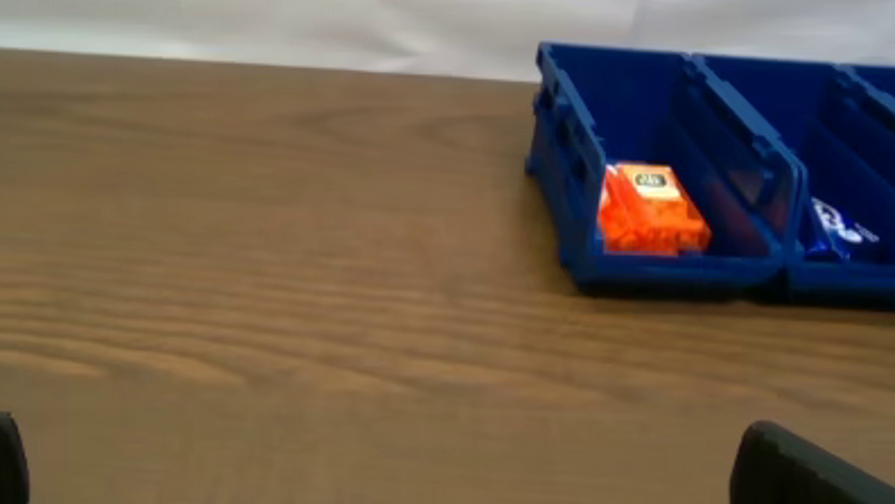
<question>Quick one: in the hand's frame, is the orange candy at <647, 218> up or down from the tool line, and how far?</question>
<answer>10.6 centimeters down</answer>
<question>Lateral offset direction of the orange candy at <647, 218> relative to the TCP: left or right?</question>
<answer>right</answer>
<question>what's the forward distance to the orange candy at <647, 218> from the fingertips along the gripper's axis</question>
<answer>27.1 centimeters</answer>
